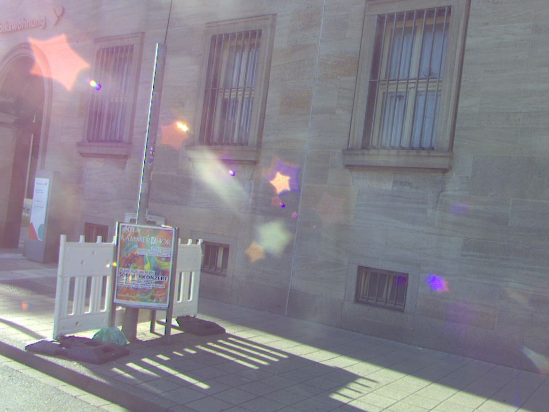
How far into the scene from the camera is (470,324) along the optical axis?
6538 millimetres

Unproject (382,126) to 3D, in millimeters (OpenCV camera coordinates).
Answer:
(1657, -1170, 7998)

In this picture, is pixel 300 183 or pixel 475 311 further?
pixel 300 183

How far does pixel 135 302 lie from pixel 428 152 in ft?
14.4

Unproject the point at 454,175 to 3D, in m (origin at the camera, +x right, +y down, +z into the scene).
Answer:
(2.42, -0.40, 6.90)

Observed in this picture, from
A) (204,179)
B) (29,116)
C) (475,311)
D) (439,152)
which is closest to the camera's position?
(475,311)

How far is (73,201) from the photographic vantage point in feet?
39.7

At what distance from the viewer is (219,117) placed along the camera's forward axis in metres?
10.1

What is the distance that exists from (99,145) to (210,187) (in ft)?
10.5

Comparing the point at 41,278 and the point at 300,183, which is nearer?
the point at 300,183

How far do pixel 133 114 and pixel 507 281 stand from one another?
26.0 feet

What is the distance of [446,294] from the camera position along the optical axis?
678 cm

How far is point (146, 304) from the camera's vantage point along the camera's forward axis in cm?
593

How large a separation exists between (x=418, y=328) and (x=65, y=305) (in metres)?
5.07

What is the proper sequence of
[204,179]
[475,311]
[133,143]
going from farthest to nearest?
[133,143], [204,179], [475,311]

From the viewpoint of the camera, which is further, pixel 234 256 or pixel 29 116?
pixel 29 116

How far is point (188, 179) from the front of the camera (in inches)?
393

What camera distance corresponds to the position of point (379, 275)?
7619mm

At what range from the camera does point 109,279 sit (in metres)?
5.96

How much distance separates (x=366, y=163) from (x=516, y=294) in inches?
107

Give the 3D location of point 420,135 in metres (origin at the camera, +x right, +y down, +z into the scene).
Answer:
(2.14, -0.99, 7.63)

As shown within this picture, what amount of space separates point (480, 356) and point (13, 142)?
13380 mm

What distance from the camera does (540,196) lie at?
6184mm
